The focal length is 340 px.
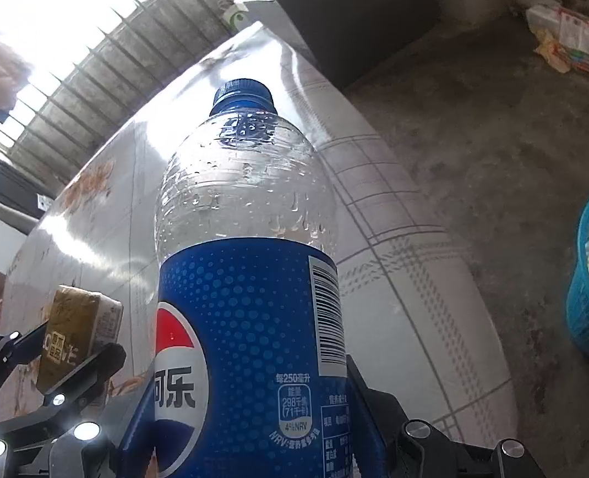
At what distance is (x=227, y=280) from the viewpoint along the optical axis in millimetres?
87

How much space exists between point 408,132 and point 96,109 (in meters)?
2.122

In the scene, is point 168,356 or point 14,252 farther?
point 14,252

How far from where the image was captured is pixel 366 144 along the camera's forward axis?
0.804 ft

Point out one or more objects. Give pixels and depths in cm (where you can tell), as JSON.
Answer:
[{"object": "empty clear Pepsi bottle", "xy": [247, 339]}, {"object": "tissue packet", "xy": [77, 328], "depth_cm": 14.9}]

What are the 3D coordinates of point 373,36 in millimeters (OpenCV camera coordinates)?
(279, -688, 974)

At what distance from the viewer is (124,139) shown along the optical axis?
0.473 meters

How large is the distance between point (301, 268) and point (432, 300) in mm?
98

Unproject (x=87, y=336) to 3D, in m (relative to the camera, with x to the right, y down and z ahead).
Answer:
(-0.108, 0.049, 0.147)

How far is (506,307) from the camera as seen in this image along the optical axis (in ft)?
1.761

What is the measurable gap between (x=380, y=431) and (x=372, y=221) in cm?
13.8

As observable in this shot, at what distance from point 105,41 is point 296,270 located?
2388 mm

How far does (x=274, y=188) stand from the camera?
0.343 feet

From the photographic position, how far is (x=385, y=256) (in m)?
0.182

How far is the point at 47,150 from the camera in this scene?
6.473 ft

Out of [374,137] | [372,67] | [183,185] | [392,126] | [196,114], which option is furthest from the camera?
[372,67]

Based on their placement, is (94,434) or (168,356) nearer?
(94,434)

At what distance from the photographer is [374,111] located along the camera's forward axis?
0.953 meters
